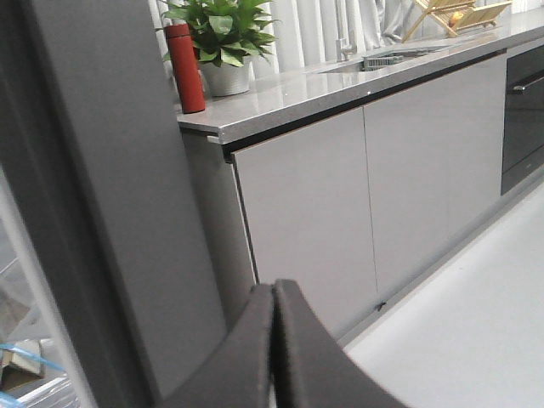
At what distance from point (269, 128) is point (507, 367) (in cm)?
81.3

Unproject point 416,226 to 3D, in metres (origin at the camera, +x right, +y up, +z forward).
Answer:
(0.521, -0.115, 1.537)

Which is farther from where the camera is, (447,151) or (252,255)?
(447,151)

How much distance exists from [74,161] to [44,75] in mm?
56

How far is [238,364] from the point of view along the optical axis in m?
0.075

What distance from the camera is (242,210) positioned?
1.005m

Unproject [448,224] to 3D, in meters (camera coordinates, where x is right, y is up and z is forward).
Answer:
(0.702, -0.120, 1.697)

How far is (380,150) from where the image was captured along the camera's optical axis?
4.363 ft

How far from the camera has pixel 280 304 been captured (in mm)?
98

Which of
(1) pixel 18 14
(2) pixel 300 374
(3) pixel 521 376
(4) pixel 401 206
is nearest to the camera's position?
(2) pixel 300 374

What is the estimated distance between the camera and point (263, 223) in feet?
3.502

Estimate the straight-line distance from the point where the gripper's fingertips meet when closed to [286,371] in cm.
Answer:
4.1

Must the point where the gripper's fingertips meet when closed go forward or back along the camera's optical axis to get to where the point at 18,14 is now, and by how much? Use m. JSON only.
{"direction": "forward", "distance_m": 0.129}

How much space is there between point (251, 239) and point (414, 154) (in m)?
0.739

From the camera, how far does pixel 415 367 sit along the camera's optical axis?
103.5 cm

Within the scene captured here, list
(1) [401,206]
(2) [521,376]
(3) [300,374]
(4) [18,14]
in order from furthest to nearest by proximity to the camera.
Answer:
(1) [401,206]
(2) [521,376]
(4) [18,14]
(3) [300,374]

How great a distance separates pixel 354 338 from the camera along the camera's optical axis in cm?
112.2

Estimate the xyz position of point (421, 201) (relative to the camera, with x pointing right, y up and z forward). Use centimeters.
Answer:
(53.6, -2.1, 153.6)

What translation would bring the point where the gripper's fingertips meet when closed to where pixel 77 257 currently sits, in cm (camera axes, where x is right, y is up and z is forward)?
(-14.1, -1.2, 18.0)

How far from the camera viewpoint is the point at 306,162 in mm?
1131

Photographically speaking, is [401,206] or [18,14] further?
[401,206]

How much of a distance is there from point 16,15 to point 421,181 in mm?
1445

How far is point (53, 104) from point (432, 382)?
103.1 cm

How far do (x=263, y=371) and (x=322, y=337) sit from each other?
0.017 m

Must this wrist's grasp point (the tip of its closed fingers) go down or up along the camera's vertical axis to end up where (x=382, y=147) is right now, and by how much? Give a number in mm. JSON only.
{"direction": "up", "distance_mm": 185}

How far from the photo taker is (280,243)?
110.7 cm

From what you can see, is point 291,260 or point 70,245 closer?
point 70,245
